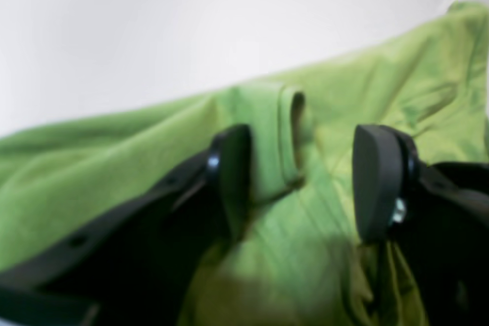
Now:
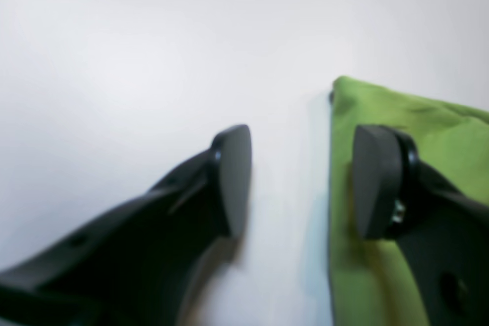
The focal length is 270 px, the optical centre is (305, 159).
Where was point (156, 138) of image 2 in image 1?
out of view
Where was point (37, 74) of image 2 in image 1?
out of view
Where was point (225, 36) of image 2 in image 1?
out of view
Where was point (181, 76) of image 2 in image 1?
out of view
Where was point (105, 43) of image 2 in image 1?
out of view
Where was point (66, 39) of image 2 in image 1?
out of view
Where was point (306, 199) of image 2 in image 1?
out of view
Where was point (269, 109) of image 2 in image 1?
out of view
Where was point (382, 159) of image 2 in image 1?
on the gripper
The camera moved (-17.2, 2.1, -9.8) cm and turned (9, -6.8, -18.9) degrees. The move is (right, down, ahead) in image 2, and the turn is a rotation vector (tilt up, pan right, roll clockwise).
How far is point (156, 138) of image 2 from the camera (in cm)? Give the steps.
Match in image 1: out of view, so can't triangulate
Depth by eye ≈ 11.5 cm
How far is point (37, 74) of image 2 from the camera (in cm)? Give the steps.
Match in image 1: out of view, so can't triangulate
Depth by eye ≈ 10.2 cm
